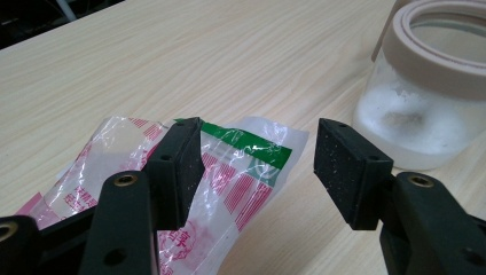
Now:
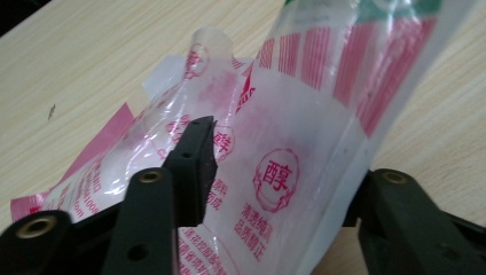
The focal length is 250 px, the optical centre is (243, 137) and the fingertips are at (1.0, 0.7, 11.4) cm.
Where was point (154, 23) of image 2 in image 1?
[67, 111]
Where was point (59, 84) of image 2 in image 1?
out of view
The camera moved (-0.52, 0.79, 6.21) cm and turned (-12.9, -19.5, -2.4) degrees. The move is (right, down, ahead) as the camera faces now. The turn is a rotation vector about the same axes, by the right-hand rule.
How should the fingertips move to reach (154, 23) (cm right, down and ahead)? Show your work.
Match in image 1: (67, 111)
Lens distortion: small
Corrected for the turn = (67, 111) rotated by (12.9, 19.5, 2.4) degrees = (170, 55)
Disparity in y = 55 − 23 = 32 px
Pixels from centre = 55 − 137 = -82 px
Depth = (focal length × move down − pixels from centre × move ahead) / disparity = (250 × 0.79 − (-82) × 6.21) / 32 = (197.5 − (-509.22)) / 32 = 706.72 / 32 = 22.1 cm
Right of the camera = (x − centre x) × depth / focal length = (154 − 243) × 22.1 / 250 = -7.9 cm
Down from the camera = (y − centre y) × depth / focal length = (23 − 137) × 22.1 / 250 = -10.1 cm
Offset = (right, down, depth) − fingertips = (-7.9, -10.1, 22.1) − (1.0, 0.7, 11.4) = (-8.9, -10.8, 10.7) cm
If I closed now, would that point be between the fingertips? no
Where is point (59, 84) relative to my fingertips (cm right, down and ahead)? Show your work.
Match in image 1: out of view, so can't triangulate
Estimated depth ≈ 23.4 cm
Right of the camera ≈ -17.5 cm
Down from the camera ≈ -5.1 cm
Offset = (right, down, depth) − fingertips = (-17.5, -5.1, 23.4) − (1.0, 0.7, 11.4) = (-18.5, -5.8, 12.0) cm
If I closed now, would that point be between the fingertips? no
